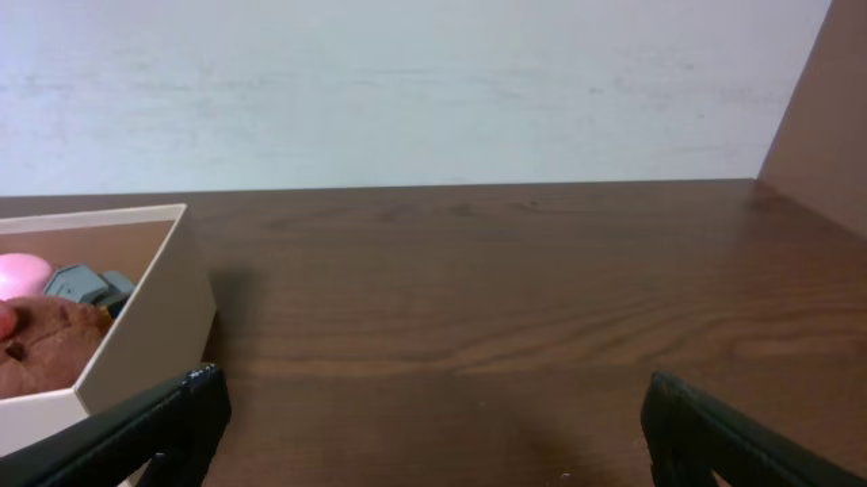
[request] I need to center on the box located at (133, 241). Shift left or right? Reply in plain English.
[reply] The box is positioned to the gripper's left.
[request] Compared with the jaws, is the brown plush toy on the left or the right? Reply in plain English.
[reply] The brown plush toy is positioned to the gripper's left.
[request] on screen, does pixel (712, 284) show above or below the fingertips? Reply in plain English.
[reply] Pixel (712, 284) appears above the fingertips in the photo.
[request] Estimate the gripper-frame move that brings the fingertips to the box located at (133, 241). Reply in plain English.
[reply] The fingertips will meet the box located at (133, 241) after a gripper-frame move of 224 mm left, 65 mm down and 224 mm forward.
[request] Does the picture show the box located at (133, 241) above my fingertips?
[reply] Yes.
